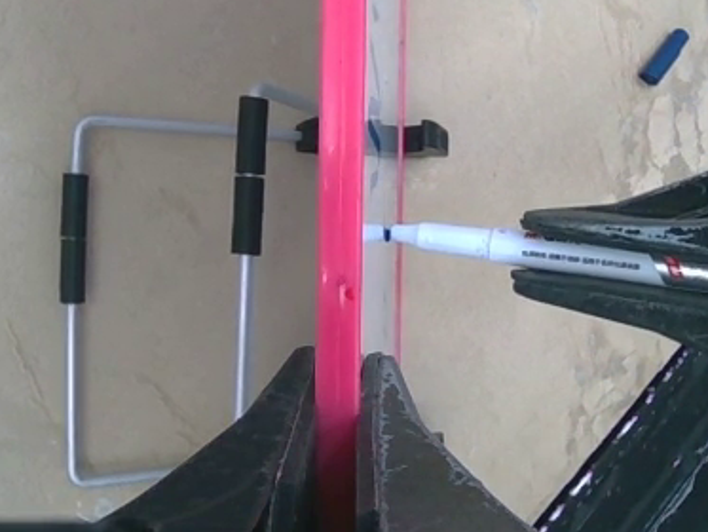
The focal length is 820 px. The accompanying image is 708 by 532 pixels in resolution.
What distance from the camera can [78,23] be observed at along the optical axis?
13.18 inches

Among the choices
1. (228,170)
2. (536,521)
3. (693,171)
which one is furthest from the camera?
(693,171)

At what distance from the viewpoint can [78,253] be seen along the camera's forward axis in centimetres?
33.6

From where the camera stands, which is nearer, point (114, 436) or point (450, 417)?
point (114, 436)

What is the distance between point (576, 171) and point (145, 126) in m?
0.240

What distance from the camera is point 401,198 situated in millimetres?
402

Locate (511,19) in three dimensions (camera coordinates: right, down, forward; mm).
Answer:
(85, -132, 430)

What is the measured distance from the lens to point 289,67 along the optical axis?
37.7cm

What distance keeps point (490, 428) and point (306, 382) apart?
33.3cm

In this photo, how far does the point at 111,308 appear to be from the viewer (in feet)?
1.142

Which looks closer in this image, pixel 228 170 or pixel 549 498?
pixel 228 170

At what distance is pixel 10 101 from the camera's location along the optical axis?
1.069 ft

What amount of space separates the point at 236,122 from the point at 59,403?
14.1cm

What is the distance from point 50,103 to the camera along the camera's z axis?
33.2 cm

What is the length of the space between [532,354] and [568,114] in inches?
5.32

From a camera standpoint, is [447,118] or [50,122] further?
[447,118]

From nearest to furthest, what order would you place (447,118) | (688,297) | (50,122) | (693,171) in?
(688,297) → (50,122) → (447,118) → (693,171)

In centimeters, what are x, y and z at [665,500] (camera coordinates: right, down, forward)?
(19.0, 14.3, 49.3)

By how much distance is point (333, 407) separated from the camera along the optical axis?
0.365ft

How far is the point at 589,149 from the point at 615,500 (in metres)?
0.206

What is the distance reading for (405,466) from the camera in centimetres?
9.2

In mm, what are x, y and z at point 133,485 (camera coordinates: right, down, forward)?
(-94, 94, 357)
